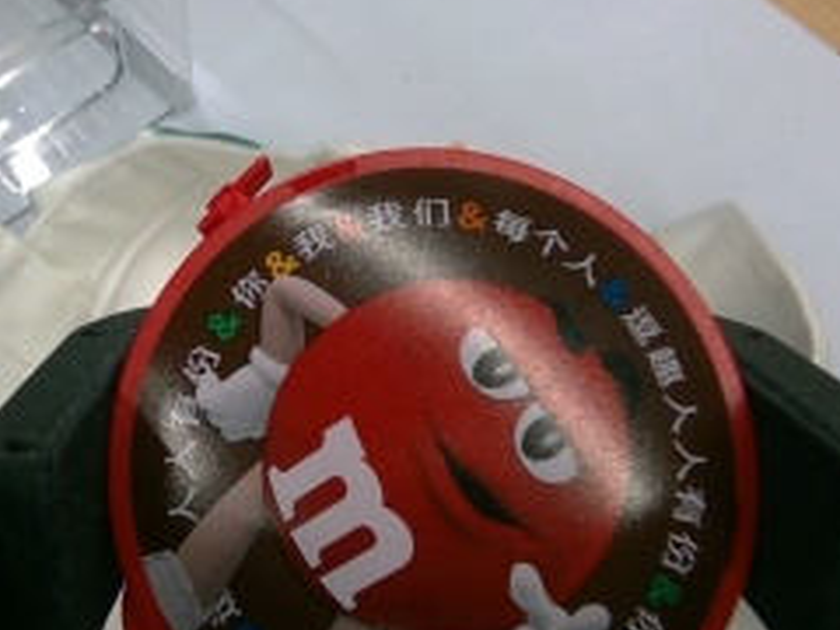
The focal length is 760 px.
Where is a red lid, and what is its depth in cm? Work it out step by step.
Position in the image: (435, 502)
Endpoints: (113, 437), (750, 437)
Span in the image = 750 - 113 = 637 px
Real span: about 6.0 cm
Depth = focal length * real span / span in the image = 760 * 6.0 / 637 = 7.2 cm
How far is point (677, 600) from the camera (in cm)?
7.0
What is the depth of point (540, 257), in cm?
7.1
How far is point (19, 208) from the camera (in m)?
0.279
